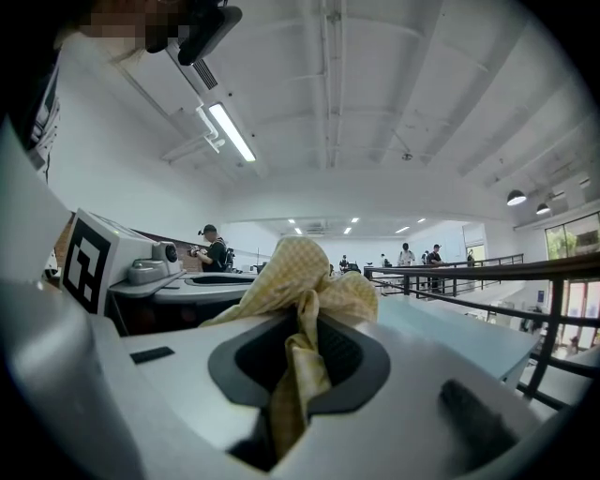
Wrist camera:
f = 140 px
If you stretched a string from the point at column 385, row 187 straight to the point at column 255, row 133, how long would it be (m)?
3.21
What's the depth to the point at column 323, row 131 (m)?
2.19
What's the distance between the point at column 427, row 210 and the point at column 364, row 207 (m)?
1.83
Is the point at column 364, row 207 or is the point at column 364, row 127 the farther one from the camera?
point at column 364, row 207
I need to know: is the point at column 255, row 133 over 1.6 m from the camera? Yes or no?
Yes.
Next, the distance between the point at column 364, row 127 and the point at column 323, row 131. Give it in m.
0.85
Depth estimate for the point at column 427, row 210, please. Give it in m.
2.96
